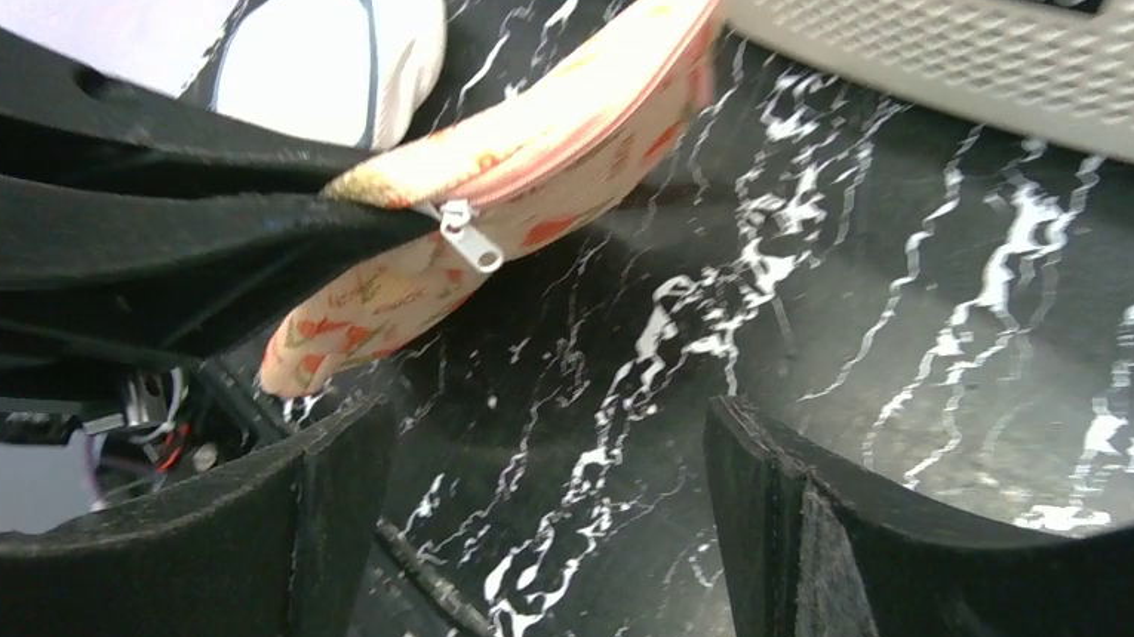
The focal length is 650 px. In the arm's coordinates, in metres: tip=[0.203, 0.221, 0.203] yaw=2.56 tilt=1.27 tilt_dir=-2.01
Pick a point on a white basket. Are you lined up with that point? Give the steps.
White basket: pixel (1087, 80)
Where the gripper would land if lowered straight down: (727, 490)
Gap right in the picture ≈ 0.164 m
Gap up in the picture ≈ 0.134 m
Picture right, in the arm's axes = (cos(yaw), sin(yaw)) = (cos(2.56), sin(2.56)) = (-0.836, 0.549)
Picture up, in the arm's axes = (-sin(yaw), cos(yaw)) = (-0.549, -0.836)
Move = gap right × picture right + gap up × picture up = 0.164 × (-0.836, 0.549) + 0.134 × (-0.549, -0.836) = (-0.211, -0.022) m
Goal = tip + move = (0.203, 0.221) + (-0.211, -0.022) = (-0.008, 0.199) m
Distance to move = √((-0.211)² + (-0.022)²) = 0.212 m
Lined up (within 0.02 m)? 0.212 ≥ 0.02, so no
